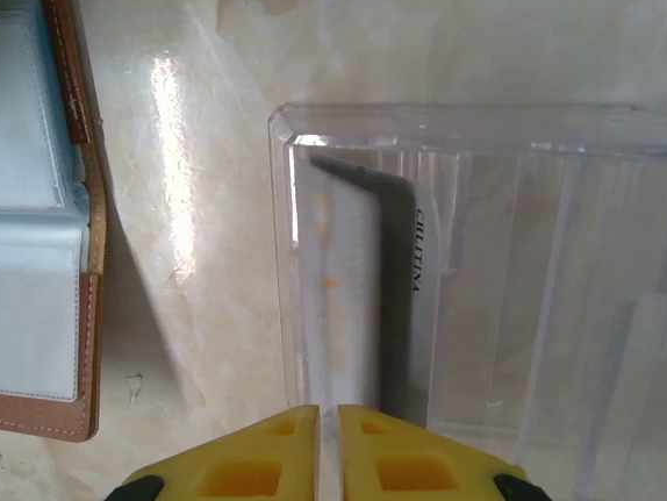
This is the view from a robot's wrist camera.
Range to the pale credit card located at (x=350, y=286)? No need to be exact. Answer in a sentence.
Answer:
The camera's distance to the pale credit card located at (x=350, y=286) comes out to 4 in.
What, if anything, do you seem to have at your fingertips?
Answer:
There seems to be a pale card at your fingertips, but it's blurred, so it's not certain that you're gripping it.
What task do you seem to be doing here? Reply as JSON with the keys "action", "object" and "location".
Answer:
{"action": "moving, either placing or picking up", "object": "card", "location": "clear plastic container"}
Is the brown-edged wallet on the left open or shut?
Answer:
Open
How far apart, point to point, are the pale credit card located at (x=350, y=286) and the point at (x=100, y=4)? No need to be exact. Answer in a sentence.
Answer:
distance from the pale credit card located at (x=350, y=286) to the point at (x=100, y=4) is roughly 4 in
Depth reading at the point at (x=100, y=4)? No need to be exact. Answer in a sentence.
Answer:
The point at (x=100, y=4) is at a depth of 5 in.
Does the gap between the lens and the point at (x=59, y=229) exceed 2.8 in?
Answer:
Yes
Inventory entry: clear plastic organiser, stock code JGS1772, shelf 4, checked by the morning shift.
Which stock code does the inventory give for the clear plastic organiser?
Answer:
The stock code given for the organiser is JGS1772.
